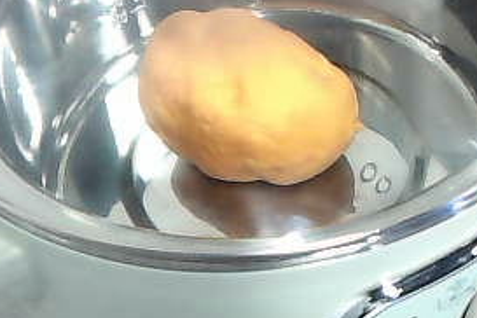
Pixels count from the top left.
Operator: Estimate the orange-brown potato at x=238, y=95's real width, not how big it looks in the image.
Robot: It measures about 9.0 centimetres.
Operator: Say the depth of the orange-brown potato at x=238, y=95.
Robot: Roughly 30.7 centimetres from the viewpoint.
